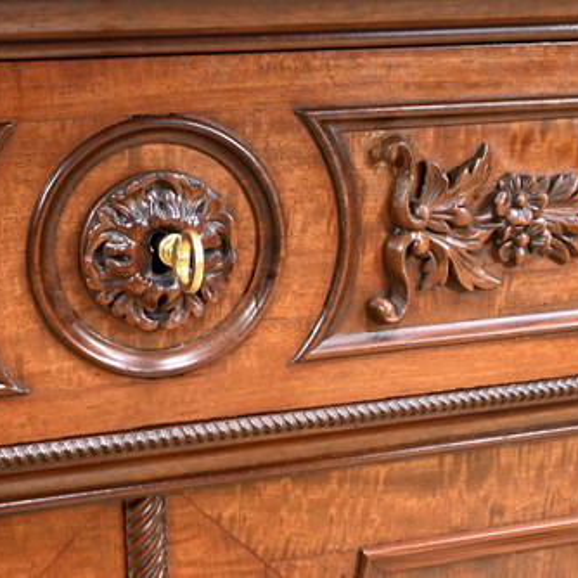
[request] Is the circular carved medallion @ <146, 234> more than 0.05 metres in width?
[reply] yep
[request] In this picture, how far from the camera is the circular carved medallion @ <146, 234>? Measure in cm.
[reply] 65.4 centimetres
